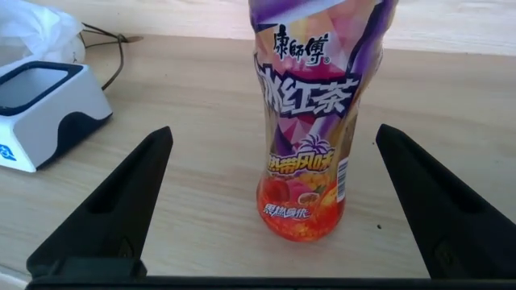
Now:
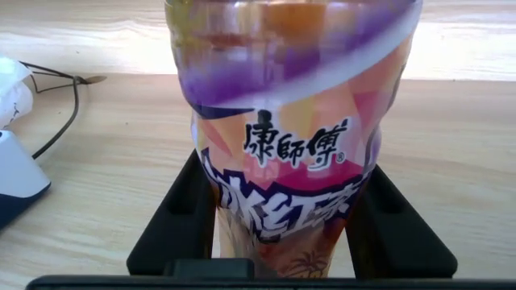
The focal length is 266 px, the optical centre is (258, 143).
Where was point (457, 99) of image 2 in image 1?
[464, 69]
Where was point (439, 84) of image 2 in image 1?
[451, 56]
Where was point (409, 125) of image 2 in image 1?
[414, 87]
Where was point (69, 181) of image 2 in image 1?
[125, 113]
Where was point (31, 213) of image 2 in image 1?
[100, 133]
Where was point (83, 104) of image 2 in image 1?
[127, 58]
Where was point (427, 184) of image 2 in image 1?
[419, 131]
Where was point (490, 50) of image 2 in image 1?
[504, 24]
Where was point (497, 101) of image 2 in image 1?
[501, 72]
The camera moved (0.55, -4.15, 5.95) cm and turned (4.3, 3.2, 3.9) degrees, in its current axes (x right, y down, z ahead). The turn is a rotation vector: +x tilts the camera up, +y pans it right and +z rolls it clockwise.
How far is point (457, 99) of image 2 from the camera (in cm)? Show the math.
In image 1: (464, 69)
Lens distortion: small
With the camera's turn undone = (464, 69) rotated by (-4.3, -3.2, -3.9) degrees = (433, 80)
Shift in x = 433 − 457 = -24 px
Pixels from centre = 433 − 258 = 175 px
Depth = (focal length × move right − pixels from centre × move ahead) ÷ shift = (266 × 0.55 − 175 × 5.95) ÷ (-24) = (146.3 − 1041.25) ÷ (-24) = -894.95 ÷ (-24) = 37.3 cm
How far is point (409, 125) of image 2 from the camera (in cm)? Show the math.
In image 1: (414, 87)
Lens distortion: small
With the camera's turn undone = (414, 87) rotated by (-4.3, -3.2, -3.9) degrees = (389, 99)
Shift in y = 99 − 125 = -26 px
Pixels from centre = 99 − 143 = -44 px
Depth = (focal length × move down − pixels from centre × move ahead) ÷ shift = (266 × (-4.15) − (-44) × 5.95) ÷ (-26) = (-1103.9 − (-261.8)) ÷ (-26) = -842.1 ÷ (-26) = 32.4 cm
